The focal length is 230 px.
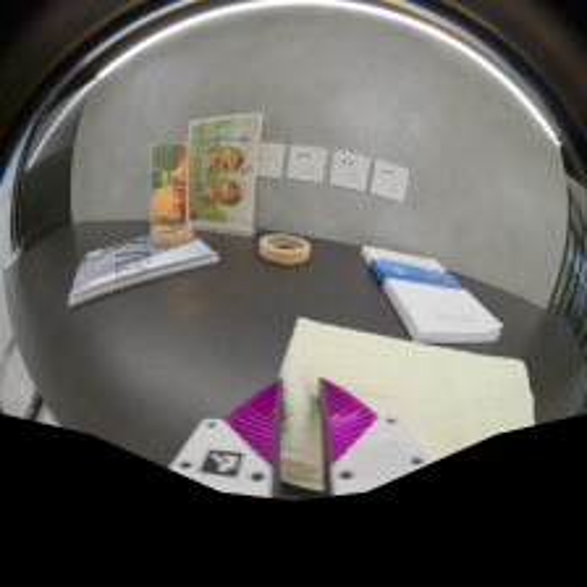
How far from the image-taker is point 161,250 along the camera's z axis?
0.409 meters

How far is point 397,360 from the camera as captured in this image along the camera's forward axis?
0.738 ft

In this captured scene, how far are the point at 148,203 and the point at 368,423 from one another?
2.649 feet

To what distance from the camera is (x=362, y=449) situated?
0.075m

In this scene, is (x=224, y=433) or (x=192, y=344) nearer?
(x=224, y=433)

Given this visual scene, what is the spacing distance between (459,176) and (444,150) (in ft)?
0.266

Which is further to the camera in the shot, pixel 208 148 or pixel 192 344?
pixel 208 148

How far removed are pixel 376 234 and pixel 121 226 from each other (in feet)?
2.575

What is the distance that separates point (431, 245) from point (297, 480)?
606 mm

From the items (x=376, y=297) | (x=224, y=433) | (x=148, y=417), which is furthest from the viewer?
(x=376, y=297)

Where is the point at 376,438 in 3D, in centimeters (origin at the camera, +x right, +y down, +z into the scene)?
(3.6, 6.5, 8.1)

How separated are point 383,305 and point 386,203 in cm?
29.9

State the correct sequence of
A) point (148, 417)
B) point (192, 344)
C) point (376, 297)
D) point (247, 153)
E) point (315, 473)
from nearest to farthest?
point (315, 473), point (148, 417), point (192, 344), point (376, 297), point (247, 153)

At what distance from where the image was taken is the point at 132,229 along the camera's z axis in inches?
21.63

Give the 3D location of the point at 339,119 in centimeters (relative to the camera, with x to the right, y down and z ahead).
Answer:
(10.8, -41.3, 41.9)

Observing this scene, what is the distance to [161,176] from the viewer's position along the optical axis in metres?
0.360

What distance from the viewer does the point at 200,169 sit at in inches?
19.13

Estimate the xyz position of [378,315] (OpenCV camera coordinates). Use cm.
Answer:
(12.4, 3.4, 32.0)

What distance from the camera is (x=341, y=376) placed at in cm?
20.5

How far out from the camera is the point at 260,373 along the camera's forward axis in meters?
0.213

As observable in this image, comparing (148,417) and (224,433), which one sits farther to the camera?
(148,417)

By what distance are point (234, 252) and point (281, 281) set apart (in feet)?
0.477

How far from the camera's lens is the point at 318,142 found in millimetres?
460
